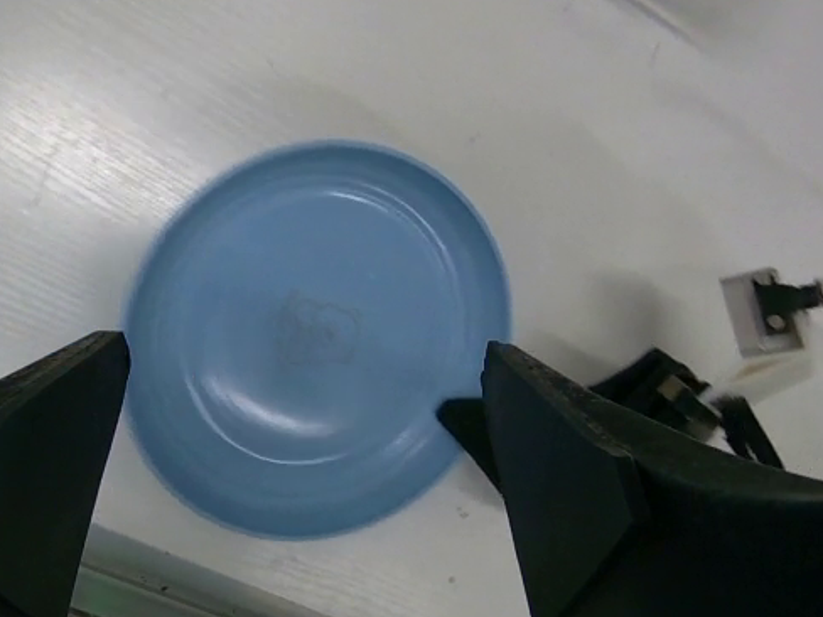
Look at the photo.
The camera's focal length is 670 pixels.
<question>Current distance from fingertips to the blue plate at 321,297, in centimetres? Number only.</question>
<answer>19.4</answer>
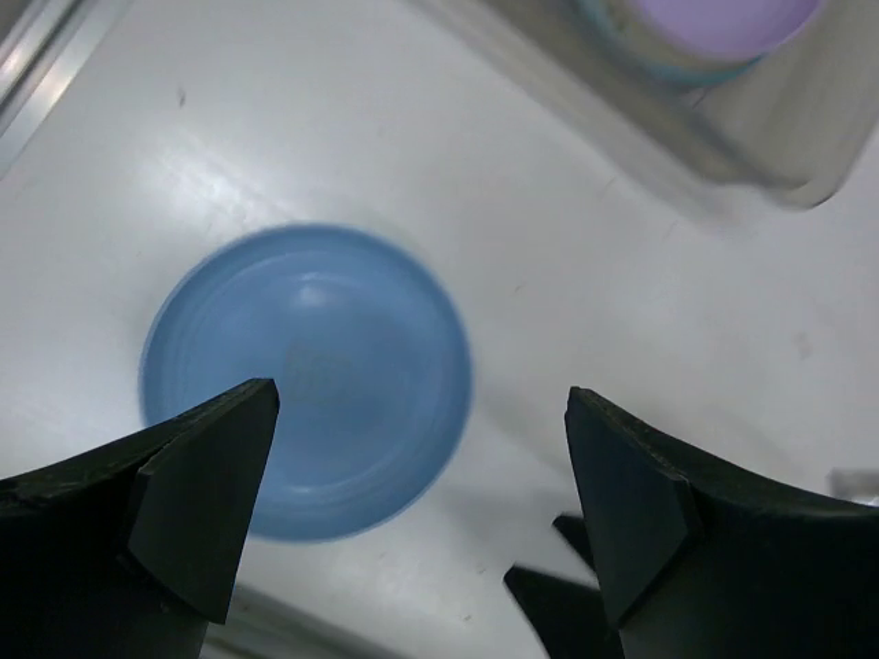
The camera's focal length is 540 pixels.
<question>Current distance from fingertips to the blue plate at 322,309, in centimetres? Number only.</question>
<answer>20.6</answer>
